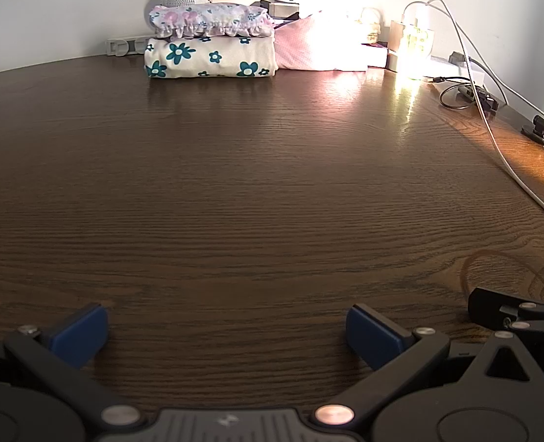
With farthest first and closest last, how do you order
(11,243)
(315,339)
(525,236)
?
(525,236) → (11,243) → (315,339)

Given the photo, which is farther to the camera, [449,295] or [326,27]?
[326,27]

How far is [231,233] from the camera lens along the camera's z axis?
20.2cm

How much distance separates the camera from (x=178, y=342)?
0.143 meters

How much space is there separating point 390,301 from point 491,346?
95 millimetres

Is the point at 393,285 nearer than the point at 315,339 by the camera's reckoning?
No

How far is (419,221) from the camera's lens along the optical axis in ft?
0.749

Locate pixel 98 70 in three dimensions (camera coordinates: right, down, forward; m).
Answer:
(-0.261, -0.234, 0.474)

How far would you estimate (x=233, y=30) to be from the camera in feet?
1.308

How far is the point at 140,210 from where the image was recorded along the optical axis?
0.211 meters

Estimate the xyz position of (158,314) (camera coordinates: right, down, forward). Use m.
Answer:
(-0.051, 0.042, 0.154)

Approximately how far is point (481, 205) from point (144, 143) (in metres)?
0.281

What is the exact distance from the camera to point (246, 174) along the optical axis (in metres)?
0.254

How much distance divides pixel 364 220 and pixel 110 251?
15.3cm

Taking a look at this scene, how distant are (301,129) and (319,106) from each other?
7.3 cm

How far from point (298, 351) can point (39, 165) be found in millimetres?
245

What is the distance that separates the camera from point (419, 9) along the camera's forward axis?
20.17 inches

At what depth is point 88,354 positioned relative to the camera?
114 mm

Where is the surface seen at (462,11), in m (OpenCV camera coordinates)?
(0.430, -0.450, 0.610)

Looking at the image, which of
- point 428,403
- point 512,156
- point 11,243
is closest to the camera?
point 428,403

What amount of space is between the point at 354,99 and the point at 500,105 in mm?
336

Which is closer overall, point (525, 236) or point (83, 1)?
point (525, 236)

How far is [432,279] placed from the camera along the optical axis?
0.186 meters
